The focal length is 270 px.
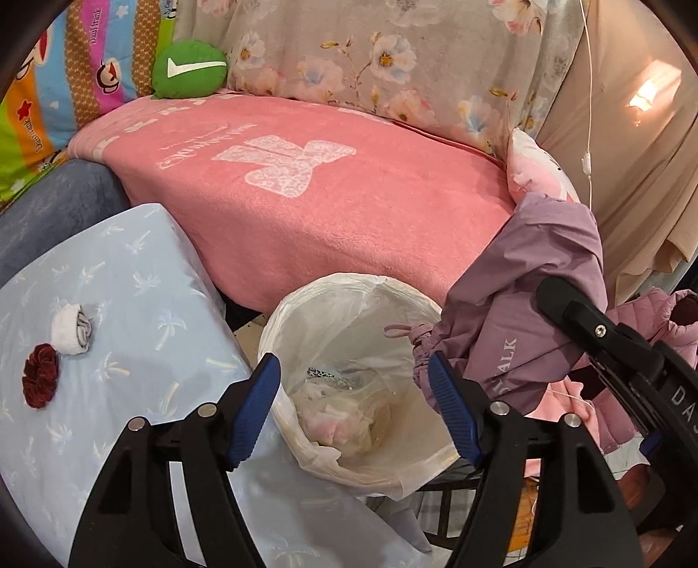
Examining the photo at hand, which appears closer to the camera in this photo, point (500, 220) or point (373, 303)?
point (373, 303)

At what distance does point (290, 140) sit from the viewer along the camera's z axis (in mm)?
530

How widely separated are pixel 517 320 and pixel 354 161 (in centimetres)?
48.7

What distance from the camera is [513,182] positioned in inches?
18.77

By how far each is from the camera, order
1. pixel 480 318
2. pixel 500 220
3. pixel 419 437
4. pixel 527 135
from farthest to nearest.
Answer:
pixel 527 135 > pixel 500 220 > pixel 419 437 > pixel 480 318

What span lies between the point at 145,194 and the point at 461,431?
653 millimetres

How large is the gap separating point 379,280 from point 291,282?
154 millimetres

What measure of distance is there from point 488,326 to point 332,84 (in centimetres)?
98.8

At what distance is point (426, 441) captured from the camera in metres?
0.30

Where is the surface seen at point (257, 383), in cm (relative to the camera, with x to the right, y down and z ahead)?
(-3.5, 3.5, 8.8)

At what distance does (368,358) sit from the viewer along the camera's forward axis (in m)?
0.45

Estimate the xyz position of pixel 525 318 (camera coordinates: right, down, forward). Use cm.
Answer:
(8.0, 1.5, 10.7)

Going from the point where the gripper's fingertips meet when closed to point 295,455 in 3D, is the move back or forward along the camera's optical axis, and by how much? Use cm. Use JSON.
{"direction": "forward", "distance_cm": 6.1}

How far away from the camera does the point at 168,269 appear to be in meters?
0.29

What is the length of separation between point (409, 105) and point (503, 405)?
93.4 centimetres

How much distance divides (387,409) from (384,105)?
0.91 meters

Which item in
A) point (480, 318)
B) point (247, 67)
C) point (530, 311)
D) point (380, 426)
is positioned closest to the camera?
point (530, 311)

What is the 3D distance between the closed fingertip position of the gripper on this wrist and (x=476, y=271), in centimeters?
7.8

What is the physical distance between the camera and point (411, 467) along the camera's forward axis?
208mm

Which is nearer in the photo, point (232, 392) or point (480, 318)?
point (232, 392)

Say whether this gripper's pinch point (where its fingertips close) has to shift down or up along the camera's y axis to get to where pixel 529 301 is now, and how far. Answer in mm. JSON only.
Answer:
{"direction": "up", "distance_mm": 27}

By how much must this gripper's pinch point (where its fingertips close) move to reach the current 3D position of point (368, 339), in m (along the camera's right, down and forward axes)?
(0.021, 0.050, 0.287)

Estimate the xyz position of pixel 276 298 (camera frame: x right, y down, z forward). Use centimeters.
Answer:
(-13.6, 2.2, 44.8)

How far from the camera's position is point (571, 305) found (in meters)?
0.09

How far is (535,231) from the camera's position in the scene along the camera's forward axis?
4.19 inches

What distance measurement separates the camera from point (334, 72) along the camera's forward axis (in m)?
0.72
